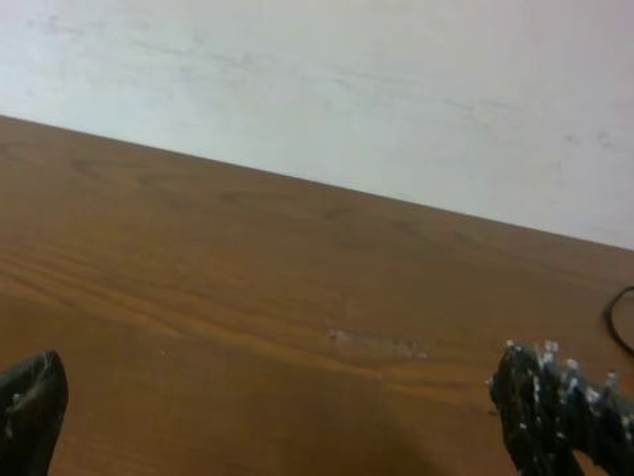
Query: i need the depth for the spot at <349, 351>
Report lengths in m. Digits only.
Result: 0.34
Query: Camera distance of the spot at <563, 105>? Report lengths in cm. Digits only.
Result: 55
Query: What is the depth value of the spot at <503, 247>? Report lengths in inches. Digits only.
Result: 21
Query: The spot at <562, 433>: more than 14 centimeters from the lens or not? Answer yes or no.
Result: no
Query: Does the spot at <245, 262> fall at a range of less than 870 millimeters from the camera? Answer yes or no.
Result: yes
